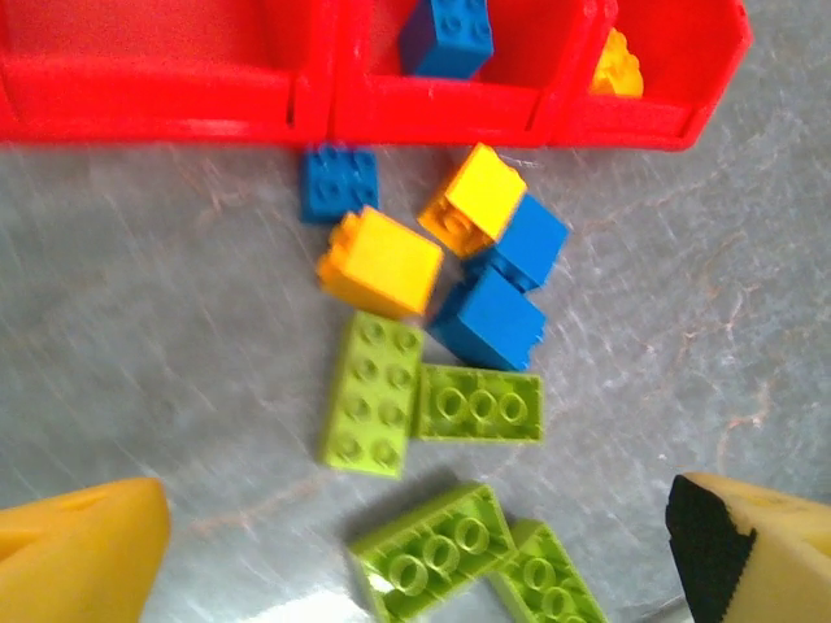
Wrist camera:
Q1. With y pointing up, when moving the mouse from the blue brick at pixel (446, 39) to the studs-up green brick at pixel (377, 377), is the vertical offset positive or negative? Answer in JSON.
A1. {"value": "negative"}

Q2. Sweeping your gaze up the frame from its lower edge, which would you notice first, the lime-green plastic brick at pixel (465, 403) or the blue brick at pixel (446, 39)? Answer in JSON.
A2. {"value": "the lime-green plastic brick"}

